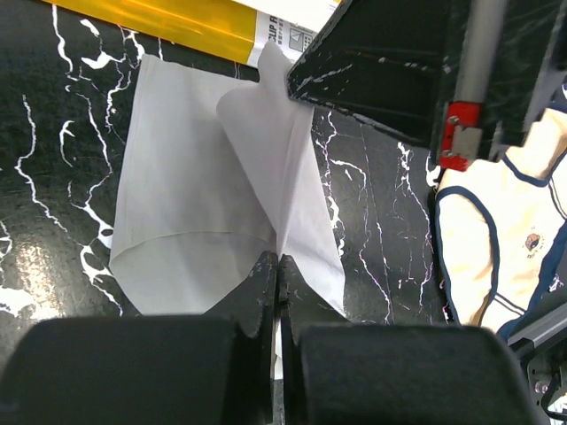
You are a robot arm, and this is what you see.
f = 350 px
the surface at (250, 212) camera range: 10.1 in
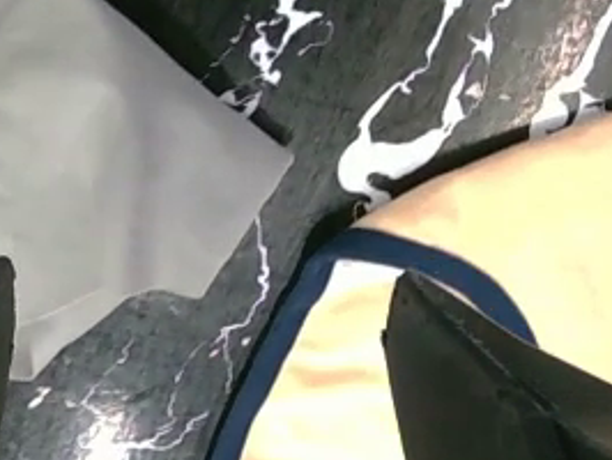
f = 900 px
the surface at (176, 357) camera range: 9.2 in
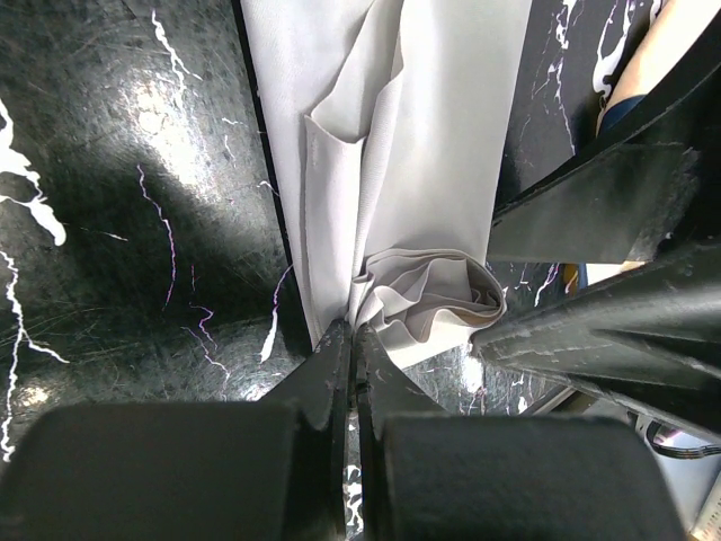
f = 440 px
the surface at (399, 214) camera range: 5.8 in
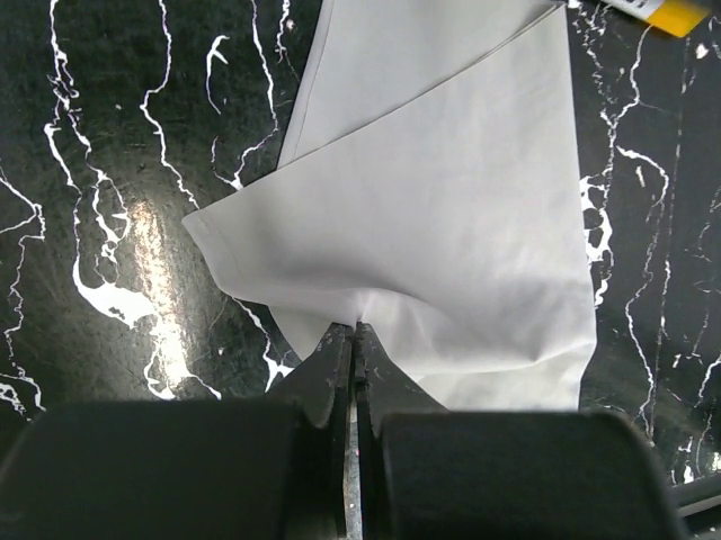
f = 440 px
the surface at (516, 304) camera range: 8.4 in
